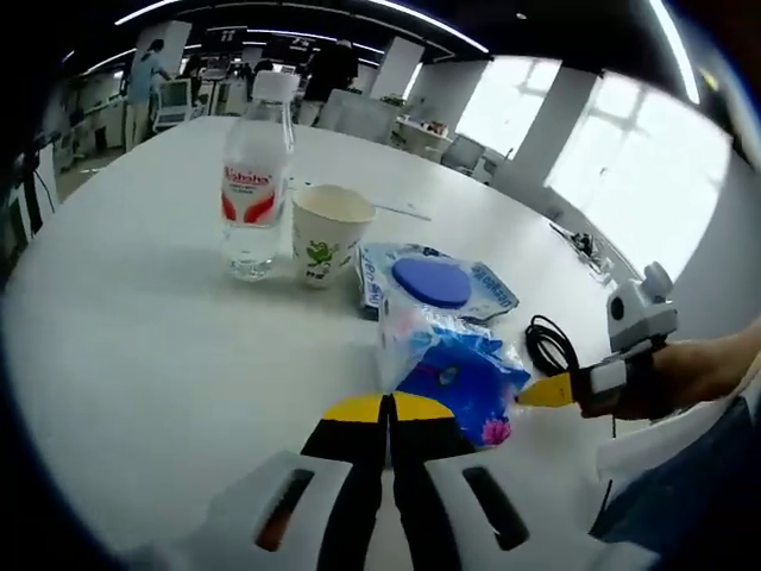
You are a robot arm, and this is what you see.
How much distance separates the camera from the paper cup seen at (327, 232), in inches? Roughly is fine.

7 in

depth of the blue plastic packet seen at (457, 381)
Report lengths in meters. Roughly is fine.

0.16 m

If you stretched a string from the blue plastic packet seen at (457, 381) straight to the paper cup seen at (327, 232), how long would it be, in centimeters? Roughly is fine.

14 cm

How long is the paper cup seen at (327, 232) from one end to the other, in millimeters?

90 mm

